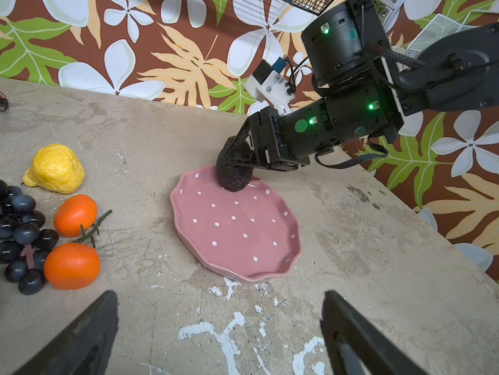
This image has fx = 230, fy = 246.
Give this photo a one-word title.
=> Produce
In order to align with the dark avocado located at (234, 177), should the arm translate left or right? Answer in a sentence.
=> Measured against the claw, the dark avocado located at (234, 177) lies right.
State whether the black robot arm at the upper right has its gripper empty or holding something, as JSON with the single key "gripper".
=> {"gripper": "holding something"}
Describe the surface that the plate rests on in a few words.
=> A worn, greyish-beige tabletop
Quick check: fingertips to the dark avocado located at (234, 177), along the approach axis, how far in cm? Answer in a sentence.
=> Depth-wise, along the approach, the dark avocado located at (234, 177) lies in front of the fingers by 24.9 centimeters.
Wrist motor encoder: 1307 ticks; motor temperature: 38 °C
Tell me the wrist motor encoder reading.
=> The wrist motor encoder reads 1307 ticks.
The pink dotted fruit bowl located at (234, 228) within 60 centimeters of the fingers' ends? Reply YES or NO.
=> YES
